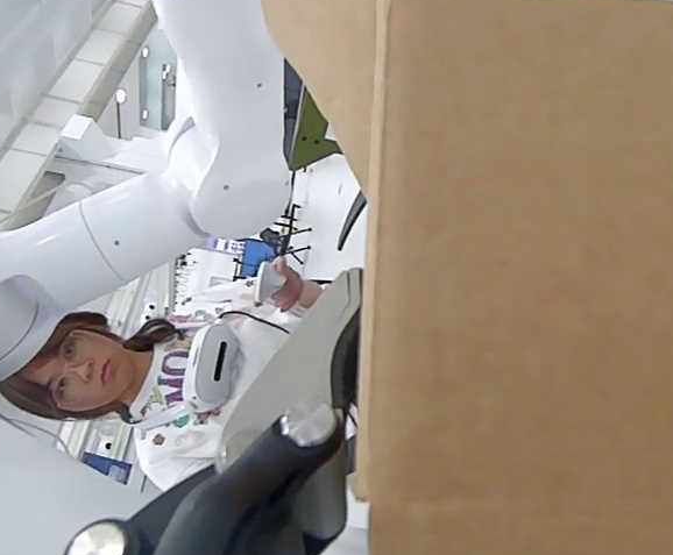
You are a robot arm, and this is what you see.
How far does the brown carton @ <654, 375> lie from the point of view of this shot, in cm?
It's about 6.1 cm away.
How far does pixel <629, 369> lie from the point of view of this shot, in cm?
It's about 6.1 cm away.
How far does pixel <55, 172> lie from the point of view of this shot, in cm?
It's about 562.2 cm away.
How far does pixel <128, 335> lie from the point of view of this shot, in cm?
It's about 109.6 cm away.
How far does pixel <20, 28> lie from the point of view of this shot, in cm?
It's about 557.4 cm away.
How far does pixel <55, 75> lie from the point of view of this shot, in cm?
It's about 604.5 cm away.
